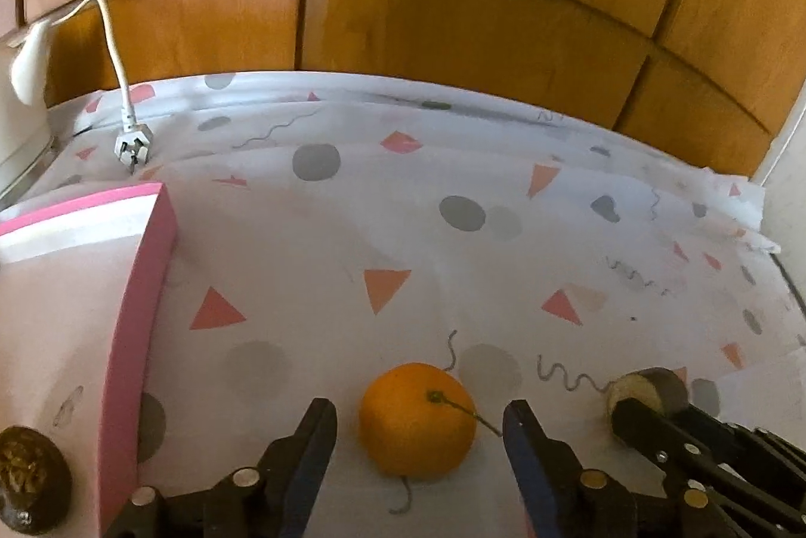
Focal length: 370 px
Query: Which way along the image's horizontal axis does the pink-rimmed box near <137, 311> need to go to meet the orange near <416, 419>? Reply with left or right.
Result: right
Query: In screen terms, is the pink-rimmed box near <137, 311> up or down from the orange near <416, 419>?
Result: up
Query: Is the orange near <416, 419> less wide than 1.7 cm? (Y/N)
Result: N.
